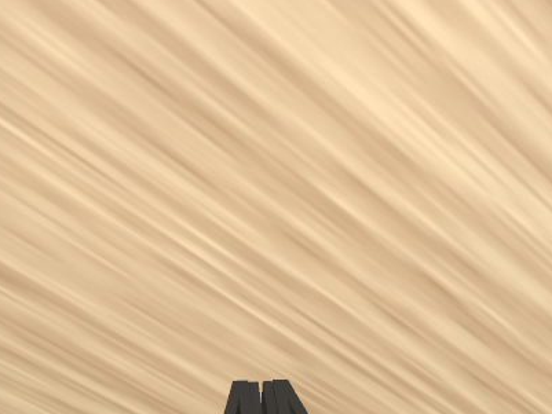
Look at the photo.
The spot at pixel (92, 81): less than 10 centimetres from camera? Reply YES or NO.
NO
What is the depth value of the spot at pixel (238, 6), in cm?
Roughly 21.4 centimetres
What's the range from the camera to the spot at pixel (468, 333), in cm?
Roughly 29.4 centimetres
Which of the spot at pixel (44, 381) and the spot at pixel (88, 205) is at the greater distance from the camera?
The spot at pixel (44, 381)
